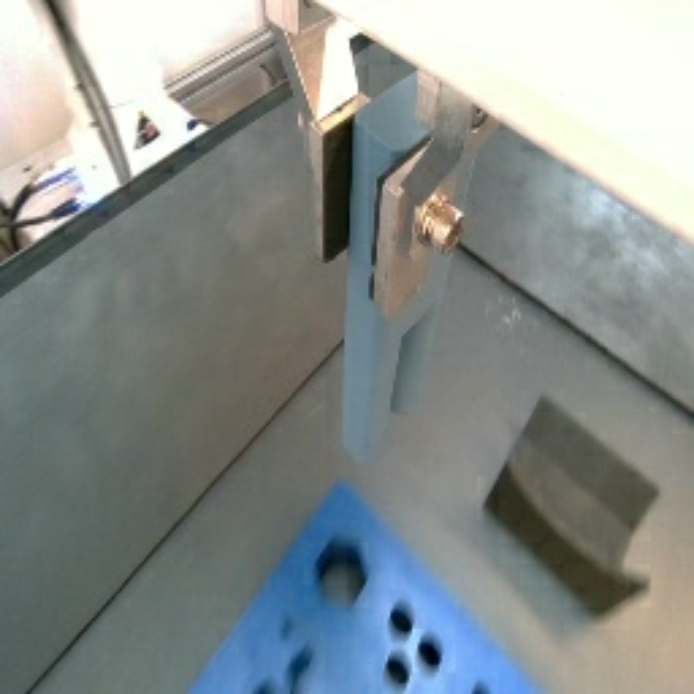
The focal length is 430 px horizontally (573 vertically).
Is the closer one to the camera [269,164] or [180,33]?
[269,164]

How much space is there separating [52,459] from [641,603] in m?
0.523

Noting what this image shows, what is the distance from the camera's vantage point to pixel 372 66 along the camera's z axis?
52.6 centimetres

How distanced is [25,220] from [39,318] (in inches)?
12.68

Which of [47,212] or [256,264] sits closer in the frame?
[256,264]

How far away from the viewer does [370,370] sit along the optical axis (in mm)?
186

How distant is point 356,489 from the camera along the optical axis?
430mm

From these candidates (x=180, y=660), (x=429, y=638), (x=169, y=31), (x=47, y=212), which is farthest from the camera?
(x=169, y=31)

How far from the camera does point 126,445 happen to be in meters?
0.381

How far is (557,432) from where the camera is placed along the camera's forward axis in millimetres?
434

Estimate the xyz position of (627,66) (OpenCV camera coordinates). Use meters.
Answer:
(0.044, -0.032, 0.064)

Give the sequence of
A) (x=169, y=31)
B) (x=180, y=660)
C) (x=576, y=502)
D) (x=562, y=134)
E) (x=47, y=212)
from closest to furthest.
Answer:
(x=562, y=134) → (x=180, y=660) → (x=576, y=502) → (x=47, y=212) → (x=169, y=31)

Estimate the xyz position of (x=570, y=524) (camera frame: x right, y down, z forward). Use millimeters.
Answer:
(224, 127, 406)

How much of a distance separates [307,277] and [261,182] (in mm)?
91

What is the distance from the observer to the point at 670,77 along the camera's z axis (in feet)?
0.202

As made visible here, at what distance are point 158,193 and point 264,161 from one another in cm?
11.3

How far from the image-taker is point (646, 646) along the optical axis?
14.34 inches

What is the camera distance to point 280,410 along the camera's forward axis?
18.58 inches

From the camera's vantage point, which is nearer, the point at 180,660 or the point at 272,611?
the point at 272,611

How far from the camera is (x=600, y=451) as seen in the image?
0.414 m

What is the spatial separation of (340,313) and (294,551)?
0.739 ft

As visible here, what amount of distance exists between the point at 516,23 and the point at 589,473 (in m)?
0.433

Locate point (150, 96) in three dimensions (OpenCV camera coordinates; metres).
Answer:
(-0.233, -0.236, 0.521)
